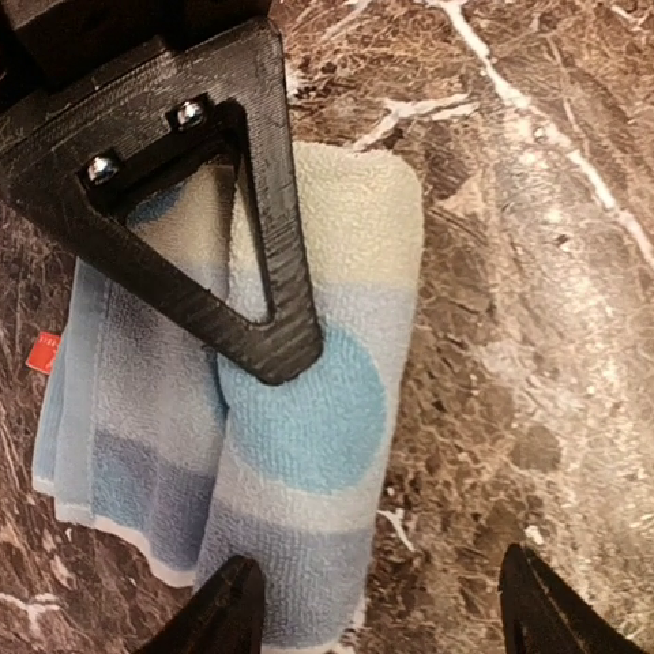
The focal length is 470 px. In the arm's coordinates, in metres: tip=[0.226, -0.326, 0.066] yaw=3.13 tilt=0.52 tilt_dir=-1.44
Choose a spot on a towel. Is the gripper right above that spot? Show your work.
Towel: at (169, 450)
Going straight down, the gripper lands at: (395, 511)
Offset right in the image: about -0.061 m
Offset up in the image: about 0.023 m
Image right, in the arm's axes = (cos(yaw), sin(yaw)) = (cos(3.13), sin(3.13)) = (-1.000, 0.012)
Image up, in the arm's axes = (-sin(yaw), cos(yaw)) = (-0.012, -1.000)
Move = offset right * image right + offset up * image up = -0.061 * (-1.000, 0.012) + 0.023 * (-0.012, -1.000) = (0.061, -0.024) m
Target = tip + move = (0.226, -0.326) + (0.061, -0.024) = (0.287, -0.350) m
Length of the move = sqrt(0.061^2 + (-0.024)^2) = 0.066 m
Lined up (within 0.02 m)? 0.066 >= 0.02, so no
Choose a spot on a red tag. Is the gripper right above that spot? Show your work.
Red tag: at (42, 354)
Going straight down, the gripper lands at: (395, 511)
Offset right in the image: about -0.143 m
Offset up in the image: about 0.052 m
Image right, in the arm's axes = (cos(yaw), sin(yaw)) = (cos(3.13), sin(3.13)) = (-1.000, 0.012)
Image up, in the arm's axes = (-sin(yaw), cos(yaw)) = (-0.012, -1.000)
Move = offset right * image right + offset up * image up = -0.143 * (-1.000, 0.012) + 0.052 * (-0.012, -1.000) = (0.142, -0.054) m
Target = tip + move = (0.226, -0.326) + (0.142, -0.054) = (0.368, -0.380) m
Length of the move = sqrt(0.142^2 + (-0.054)^2) = 0.152 m
Lined up (within 0.02 m)? 0.152 >= 0.02, so no
